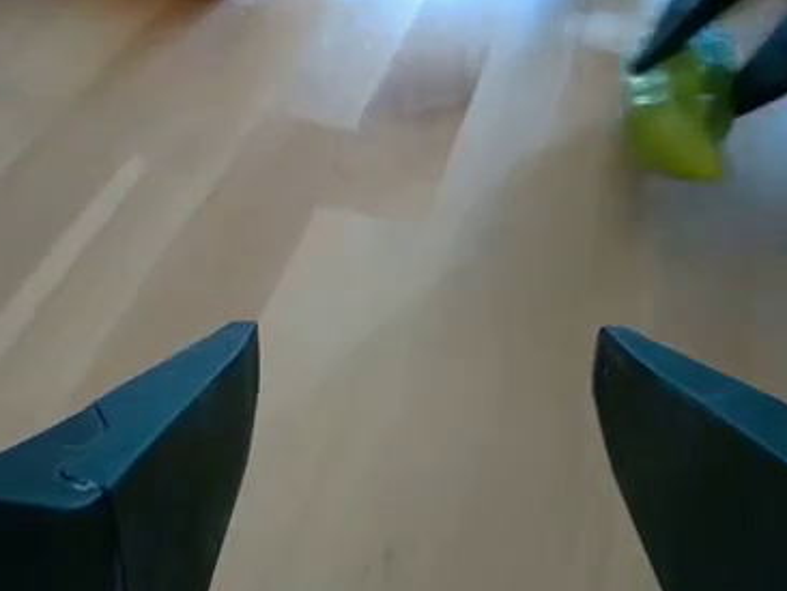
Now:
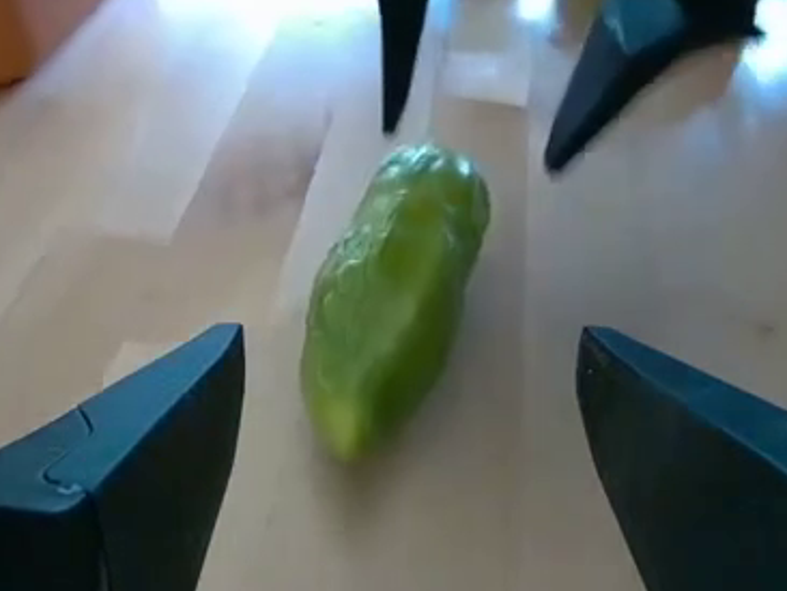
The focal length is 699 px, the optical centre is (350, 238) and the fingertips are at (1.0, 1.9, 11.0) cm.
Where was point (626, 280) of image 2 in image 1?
[721, 221]
